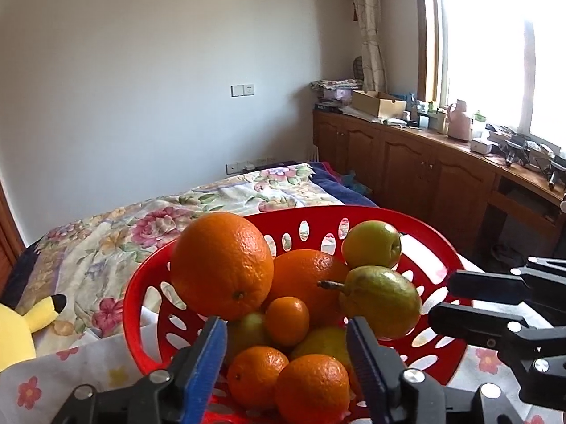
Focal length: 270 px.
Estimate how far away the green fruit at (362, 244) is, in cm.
23.3
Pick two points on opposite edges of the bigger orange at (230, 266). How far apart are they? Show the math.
Physical size ≈ 7.2 cm
Edges: (172, 254), (273, 276)
Size in the image = √((273 − 172)² + (276 − 254)²) = 103 px
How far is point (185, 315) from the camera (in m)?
0.208
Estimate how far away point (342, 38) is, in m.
1.715
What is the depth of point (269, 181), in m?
1.248
